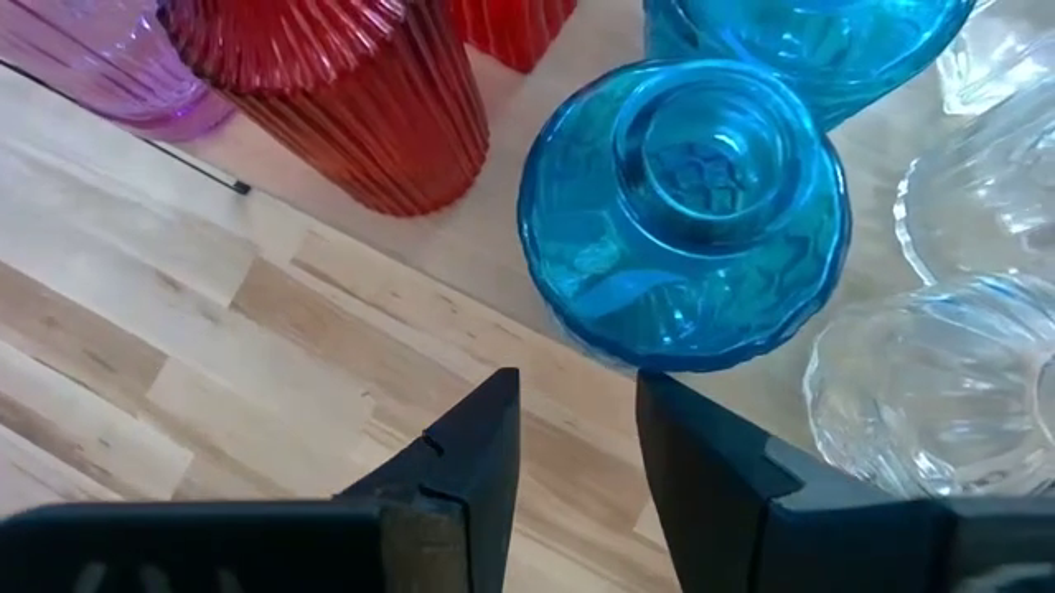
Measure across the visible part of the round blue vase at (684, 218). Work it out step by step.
Physical size ≈ 5.7 cm
Edge pixels: (684, 61), (684, 369)
Apparent size = 369 − 61 = 308 px
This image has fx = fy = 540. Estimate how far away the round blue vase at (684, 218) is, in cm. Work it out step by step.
Depth = focal length × physical size / apparent size = 540 × 5.7 / 308 = 10.0 cm
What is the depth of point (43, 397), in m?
0.341
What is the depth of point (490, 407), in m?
0.083
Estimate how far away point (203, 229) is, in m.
0.352
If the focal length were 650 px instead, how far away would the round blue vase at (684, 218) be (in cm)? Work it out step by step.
Depth = focal length × physical size / apparent size = 650 × 5.7 / 308 = 12.0 cm
